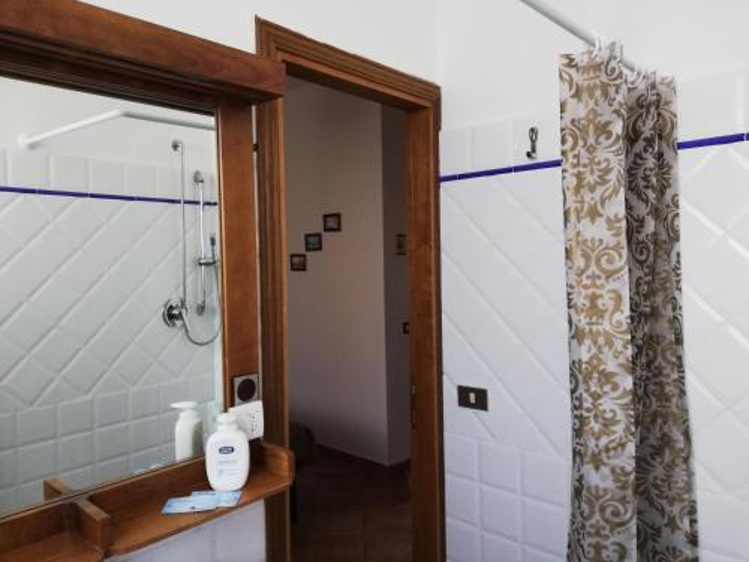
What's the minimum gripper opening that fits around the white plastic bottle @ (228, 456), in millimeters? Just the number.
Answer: 99
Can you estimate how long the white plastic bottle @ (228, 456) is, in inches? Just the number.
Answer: 6.9
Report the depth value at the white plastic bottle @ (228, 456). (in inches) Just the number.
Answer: 81.5
